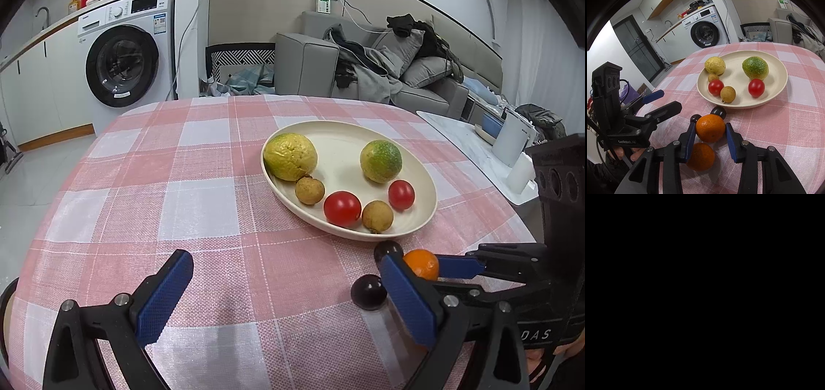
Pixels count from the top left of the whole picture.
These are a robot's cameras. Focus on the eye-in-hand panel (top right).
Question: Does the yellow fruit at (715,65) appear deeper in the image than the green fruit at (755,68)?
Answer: yes

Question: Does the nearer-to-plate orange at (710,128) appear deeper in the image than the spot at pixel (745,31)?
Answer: no

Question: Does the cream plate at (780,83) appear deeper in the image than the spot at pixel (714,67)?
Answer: no

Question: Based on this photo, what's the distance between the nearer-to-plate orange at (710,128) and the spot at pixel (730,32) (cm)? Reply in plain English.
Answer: Taking depth into account, the nearer-to-plate orange at (710,128) and the spot at pixel (730,32) are 130.7 cm apart.

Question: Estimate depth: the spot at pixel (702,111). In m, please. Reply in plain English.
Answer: From where the picture was taken, the spot at pixel (702,111) is about 0.174 m away.

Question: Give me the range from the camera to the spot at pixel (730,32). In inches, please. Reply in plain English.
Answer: In camera coordinates, the spot at pixel (730,32) has a depth of 36.6 in.

